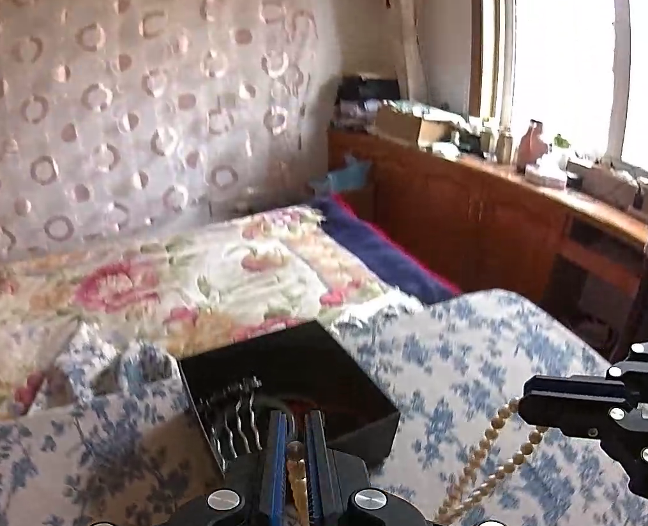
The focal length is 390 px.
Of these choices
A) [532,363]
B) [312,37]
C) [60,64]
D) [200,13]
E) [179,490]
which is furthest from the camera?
[312,37]

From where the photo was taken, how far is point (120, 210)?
1877 millimetres

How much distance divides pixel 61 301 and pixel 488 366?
1124 mm

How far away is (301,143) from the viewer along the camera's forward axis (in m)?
2.25

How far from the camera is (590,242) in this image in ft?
3.72

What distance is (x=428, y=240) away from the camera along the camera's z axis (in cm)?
181.1

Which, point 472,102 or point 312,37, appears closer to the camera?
point 472,102

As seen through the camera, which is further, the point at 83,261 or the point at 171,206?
the point at 171,206

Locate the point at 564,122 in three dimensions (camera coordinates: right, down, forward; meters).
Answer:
(1.163, -0.727, 1.571)

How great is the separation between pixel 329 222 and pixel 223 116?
38.62 inches

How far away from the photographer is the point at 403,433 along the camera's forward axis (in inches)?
11.92

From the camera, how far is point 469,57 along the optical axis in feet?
5.86

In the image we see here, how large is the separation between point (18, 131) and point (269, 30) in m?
1.40

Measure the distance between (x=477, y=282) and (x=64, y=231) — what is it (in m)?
2.03

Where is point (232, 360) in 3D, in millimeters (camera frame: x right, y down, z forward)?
(-77, 81, 314)

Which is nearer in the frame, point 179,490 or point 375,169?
point 179,490

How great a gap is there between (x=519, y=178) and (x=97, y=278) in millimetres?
1571

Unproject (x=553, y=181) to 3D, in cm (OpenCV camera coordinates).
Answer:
(88.5, -34.6, 131.4)

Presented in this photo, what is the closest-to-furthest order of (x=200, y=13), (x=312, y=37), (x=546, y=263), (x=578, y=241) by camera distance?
(x=578, y=241) → (x=546, y=263) → (x=200, y=13) → (x=312, y=37)

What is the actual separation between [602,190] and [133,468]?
1763mm

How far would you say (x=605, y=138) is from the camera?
1.39 meters

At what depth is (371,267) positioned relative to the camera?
1.19 metres

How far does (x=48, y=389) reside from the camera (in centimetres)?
60.9
